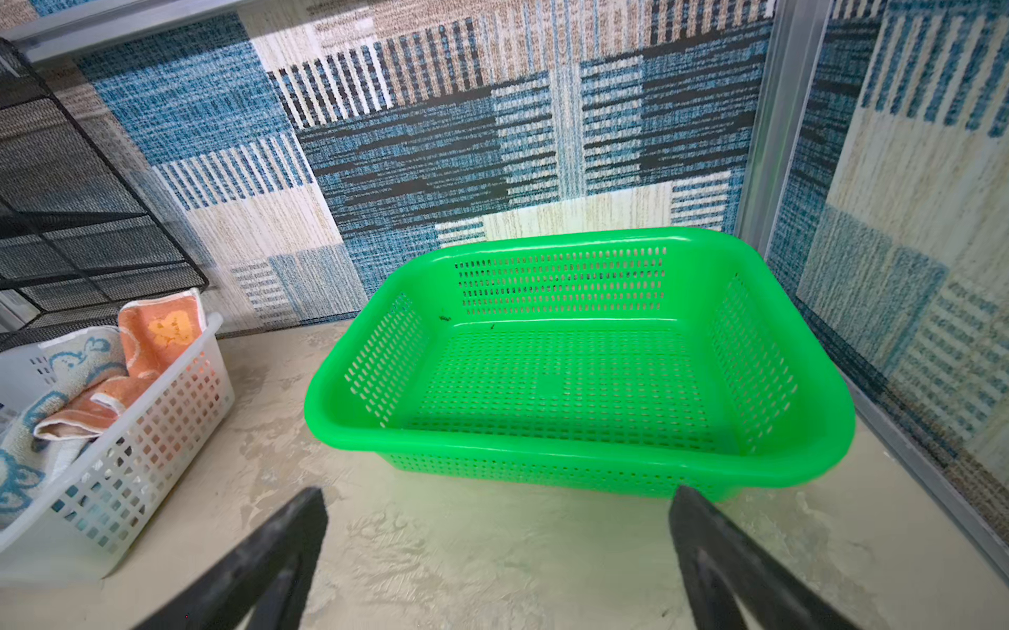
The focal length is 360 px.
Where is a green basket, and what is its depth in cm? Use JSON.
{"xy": [615, 361], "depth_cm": 37.1}
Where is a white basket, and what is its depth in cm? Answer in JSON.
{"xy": [82, 515], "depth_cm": 27.7}
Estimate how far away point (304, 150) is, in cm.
45.9
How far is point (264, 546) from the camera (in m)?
0.07
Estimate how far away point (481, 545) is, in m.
0.27
